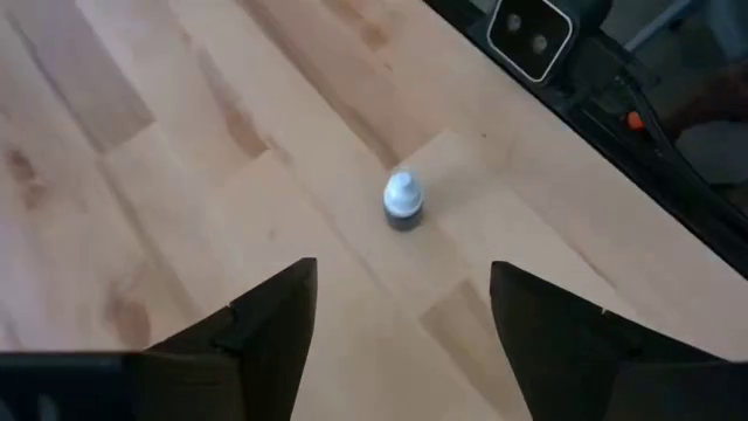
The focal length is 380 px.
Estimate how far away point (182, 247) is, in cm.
20.5
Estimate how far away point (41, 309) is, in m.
0.200
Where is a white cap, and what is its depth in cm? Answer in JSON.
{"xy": [403, 191], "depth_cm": 16.0}
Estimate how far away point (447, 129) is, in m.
0.215
